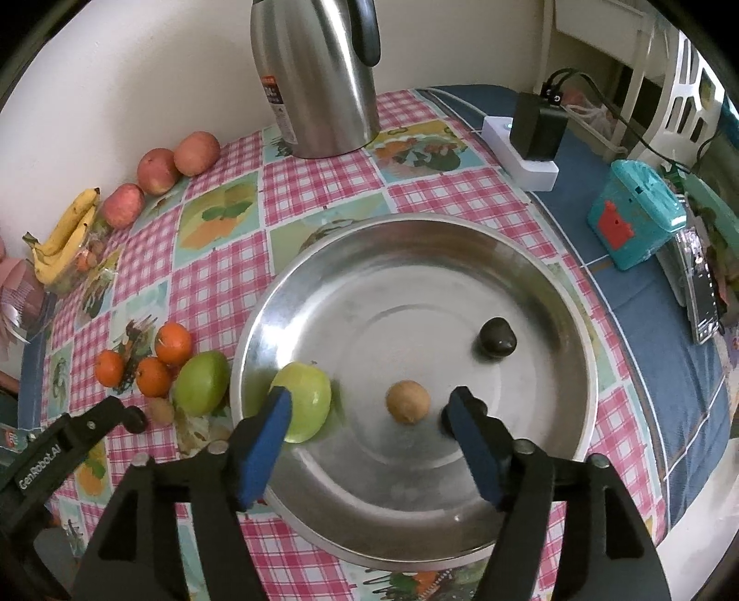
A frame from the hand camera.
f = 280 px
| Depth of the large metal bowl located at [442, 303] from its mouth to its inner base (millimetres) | 32 |
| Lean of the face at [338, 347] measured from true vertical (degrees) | 86 |
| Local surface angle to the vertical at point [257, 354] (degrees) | 32 |
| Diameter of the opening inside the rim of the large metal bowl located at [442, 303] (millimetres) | 222 |
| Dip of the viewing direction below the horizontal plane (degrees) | 63 |
